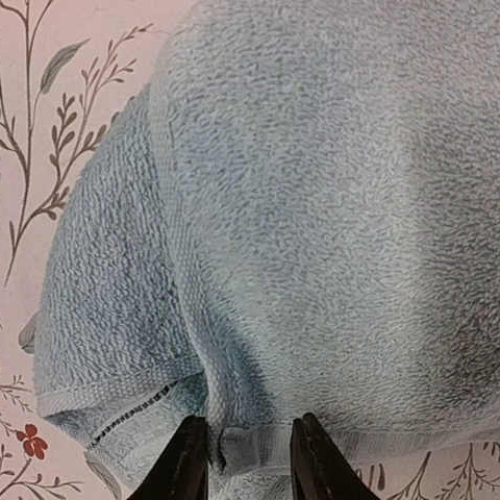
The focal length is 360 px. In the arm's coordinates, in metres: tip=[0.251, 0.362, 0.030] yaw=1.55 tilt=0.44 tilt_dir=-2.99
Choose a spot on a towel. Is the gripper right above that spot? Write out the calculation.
Towel: at (322, 221)
Where the gripper would land: (249, 424)
Error right in the picture ≈ 0.021 m
Error up in the picture ≈ 0.059 m
Picture right, in the arm's axes = (cos(yaw), sin(yaw)) = (cos(1.55), sin(1.55)) = (0.021, 1.000)
Picture up, in the arm's axes = (-sin(yaw), cos(yaw)) = (-1.000, 0.021)
Move = error right × picture right + error up × picture up = 0.021 × (0.021, 1.000) + 0.059 × (-1.000, 0.021) = (-0.059, 0.022) m
Target = tip + move = (0.251, 0.362) + (-0.059, 0.022) = (0.192, 0.384) m
Length of the move = √((-0.059)² + 0.022²) = 0.063 m
Lined up (within 0.02 m)? 0.063 ≥ 0.02, so no
